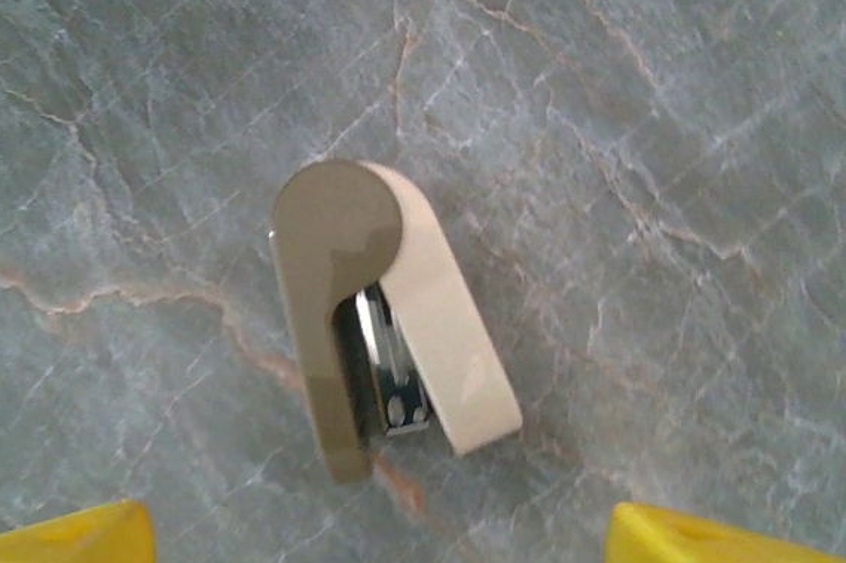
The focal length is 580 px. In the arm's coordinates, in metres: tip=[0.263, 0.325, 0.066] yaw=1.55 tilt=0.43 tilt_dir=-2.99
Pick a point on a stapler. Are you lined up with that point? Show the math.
Stapler: at (393, 345)
Going straight down, the gripper lands at: (394, 451)
Offset right in the image ≈ 0.000 m
Offset up in the image ≈ 0.027 m
Image right, in the arm's axes = (cos(yaw), sin(yaw)) = (cos(1.55), sin(1.55)) = (0.021, 1.000)
Image up, in the arm's axes = (-sin(yaw), cos(yaw)) = (-1.000, 0.021)
Move = offset right × image right + offset up × image up = 0.000 × (0.021, 1.000) + 0.027 × (-1.000, 0.021) = (-0.027, 0.001) m
Goal = tip + move = (0.263, 0.325) + (-0.027, 0.001) = (0.236, 0.326) m
Distance to move = √((-0.027)² + 0.001²) = 0.027 m
Lined up (within 0.02 m)? 0.027 ≥ 0.02, so no
